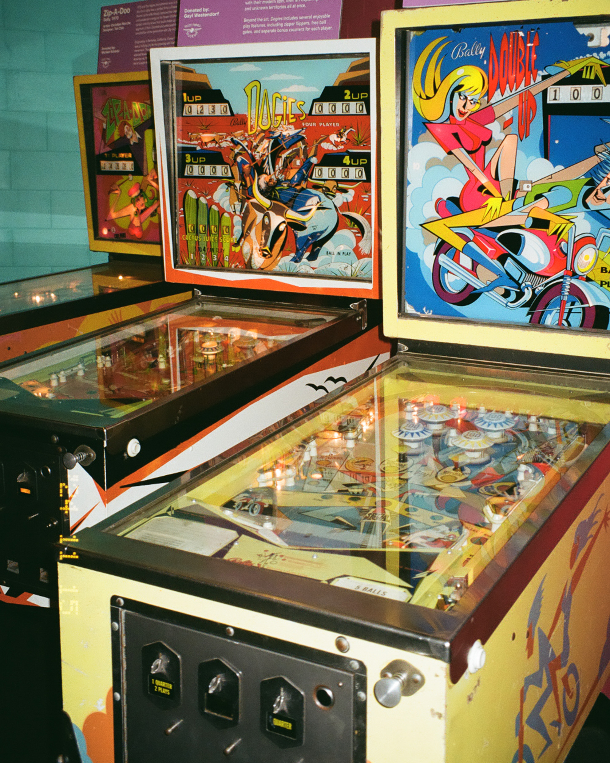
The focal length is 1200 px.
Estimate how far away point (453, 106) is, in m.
2.13
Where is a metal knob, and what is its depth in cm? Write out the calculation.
Location: (397, 683)
Opposite edges: (376, 699), (416, 668)
Size in pixels = √((416 - 376)² + (699 - 668)²) = 51 px
True size ≈ 6.3 cm
Depth = focal length × true size / size in pixels = 1200 × 6.3 / 51 = 148.2 cm
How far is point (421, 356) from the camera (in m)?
2.34
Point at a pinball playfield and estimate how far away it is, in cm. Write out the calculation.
Location: (388, 486)
Opposite edges: (121, 532), (598, 433)
Size in pixels = √((598 - 121)² + (532 - 433)²) = 487 px
True size ≈ 75.1 cm
Depth = focal length × true size / size in pixels = 1200 × 75.1 / 487 = 185.1 cm
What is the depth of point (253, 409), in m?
2.46
